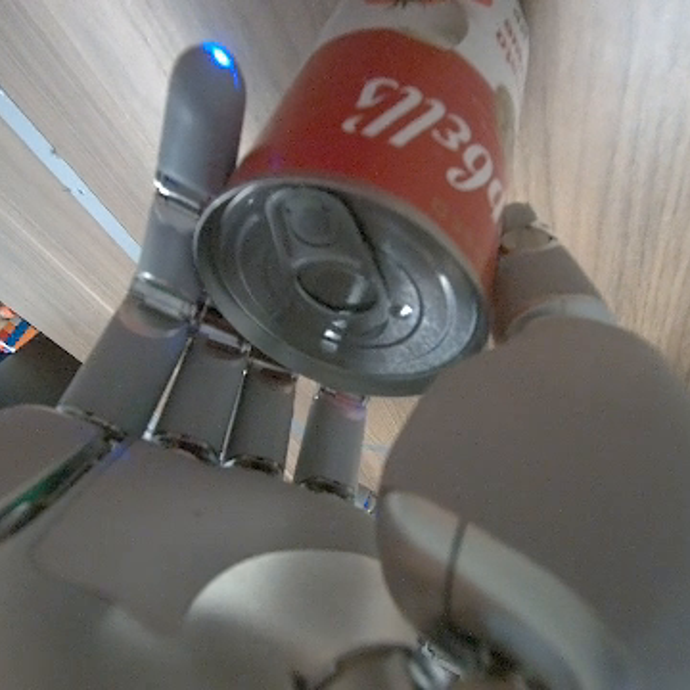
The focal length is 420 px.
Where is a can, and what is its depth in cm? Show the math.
Location: (347, 232)
Opposite edges: (239, 168), (501, 206)
Span in the image = √((501 - 239)² + (206 - 168)²) = 265 px
Physical span ≈ 5.2 cm
Distance from the camera = focal length · physical span / span in the image = 420 · 5.2 / 265 = 8.2 cm
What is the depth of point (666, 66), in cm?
12.5
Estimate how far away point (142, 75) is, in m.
0.182
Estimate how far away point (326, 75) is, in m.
0.086
